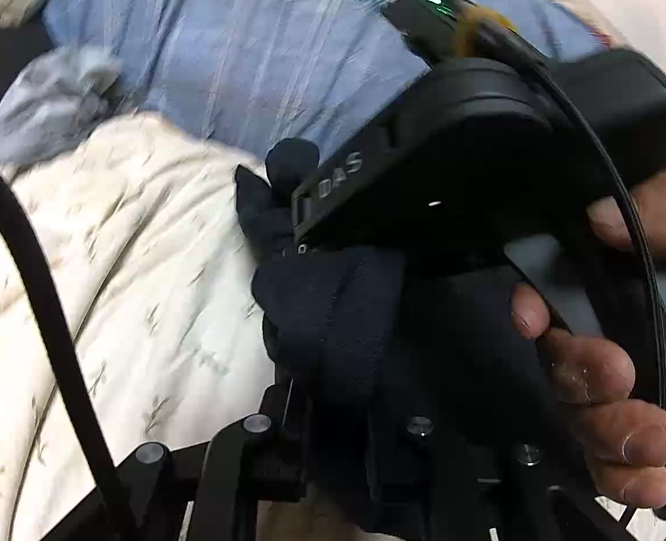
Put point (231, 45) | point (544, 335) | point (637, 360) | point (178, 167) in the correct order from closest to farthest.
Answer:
1. point (637, 360)
2. point (544, 335)
3. point (178, 167)
4. point (231, 45)

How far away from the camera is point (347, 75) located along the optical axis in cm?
42.1

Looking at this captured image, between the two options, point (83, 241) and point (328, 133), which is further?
point (328, 133)

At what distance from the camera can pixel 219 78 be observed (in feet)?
1.312

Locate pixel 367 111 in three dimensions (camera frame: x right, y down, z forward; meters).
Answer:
(0.045, -0.213, 0.442)

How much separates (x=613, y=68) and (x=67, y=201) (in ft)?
1.100

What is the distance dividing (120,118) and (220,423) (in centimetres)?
41.5

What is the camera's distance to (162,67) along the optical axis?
0.379m

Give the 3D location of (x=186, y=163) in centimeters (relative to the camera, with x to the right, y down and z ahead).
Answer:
(-15.8, -11.5, 34.8)

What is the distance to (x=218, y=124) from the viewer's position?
16.87 inches

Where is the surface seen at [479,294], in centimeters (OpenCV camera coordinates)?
(8.3, 1.4, 19.0)

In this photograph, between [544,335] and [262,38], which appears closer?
[544,335]

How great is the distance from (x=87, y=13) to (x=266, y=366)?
54.7 cm

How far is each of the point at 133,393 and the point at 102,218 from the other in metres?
0.145

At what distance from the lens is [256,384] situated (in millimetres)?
199

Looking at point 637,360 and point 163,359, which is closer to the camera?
point 637,360

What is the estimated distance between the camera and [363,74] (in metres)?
0.423

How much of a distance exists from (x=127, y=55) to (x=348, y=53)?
0.306 m

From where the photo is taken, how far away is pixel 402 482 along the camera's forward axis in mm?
63

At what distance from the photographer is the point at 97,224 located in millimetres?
221

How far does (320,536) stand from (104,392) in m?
0.134

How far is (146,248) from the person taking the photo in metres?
0.237

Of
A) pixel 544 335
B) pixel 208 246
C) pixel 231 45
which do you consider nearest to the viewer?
pixel 544 335
